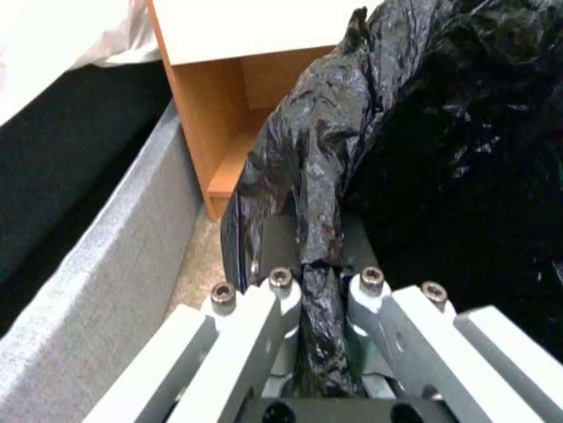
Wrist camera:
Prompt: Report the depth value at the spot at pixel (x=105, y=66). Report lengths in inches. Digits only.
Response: 18

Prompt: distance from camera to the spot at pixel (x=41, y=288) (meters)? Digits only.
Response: 0.34

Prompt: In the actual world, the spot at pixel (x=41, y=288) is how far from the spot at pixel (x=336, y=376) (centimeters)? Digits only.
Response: 40

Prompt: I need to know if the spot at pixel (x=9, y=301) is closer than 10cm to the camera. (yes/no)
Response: no

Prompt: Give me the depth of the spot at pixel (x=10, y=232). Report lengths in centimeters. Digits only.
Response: 32

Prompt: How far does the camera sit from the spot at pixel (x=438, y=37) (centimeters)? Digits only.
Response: 13

